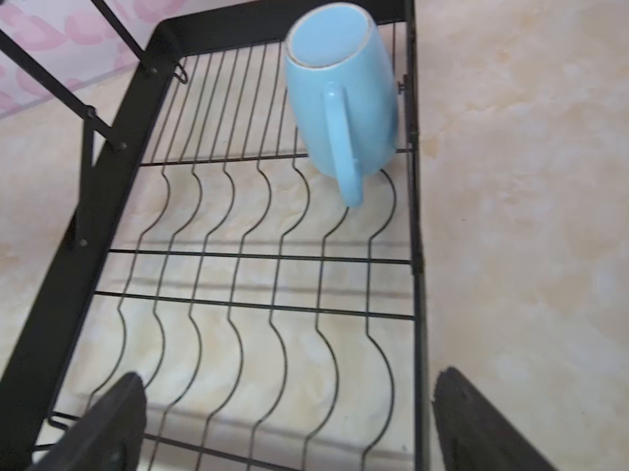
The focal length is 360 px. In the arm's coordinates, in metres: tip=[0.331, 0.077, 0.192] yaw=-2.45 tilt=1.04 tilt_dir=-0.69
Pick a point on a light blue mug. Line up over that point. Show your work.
Light blue mug: pixel (340, 82)
Where the gripper would land: (367, 410)
Gap right in the picture ≈ 0.015 m (measured in the arm's xy plane; from this camera angle, the point appears left of the landing spot)
Gap up in the picture ≈ 0.164 m
Picture right, in the arm's axes = (cos(yaw), sin(yaw)) = (cos(-2.45), sin(-2.45)) = (-0.770, -0.638)
Picture up, in the arm's axes = (-sin(yaw), cos(yaw)) = (0.638, -0.770)
Move = gap right × picture right + gap up × picture up = 0.015 × (-0.770, -0.638) + 0.164 × (0.638, -0.770) = (0.093, -0.136) m
Target = tip + move = (0.331, 0.077) + (0.093, -0.136) = (0.424, -0.059) m
Distance to move = √(0.093² + (-0.136)²) = 0.165 m
Already lined up (within 0.02 m)? 0.165 ≥ 0.02, so no
